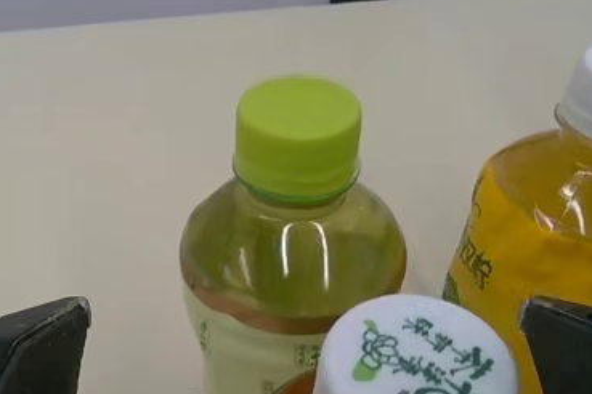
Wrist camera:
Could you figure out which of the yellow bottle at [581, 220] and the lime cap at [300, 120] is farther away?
the yellow bottle

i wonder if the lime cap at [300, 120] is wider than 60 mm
no

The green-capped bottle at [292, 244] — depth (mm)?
154 mm

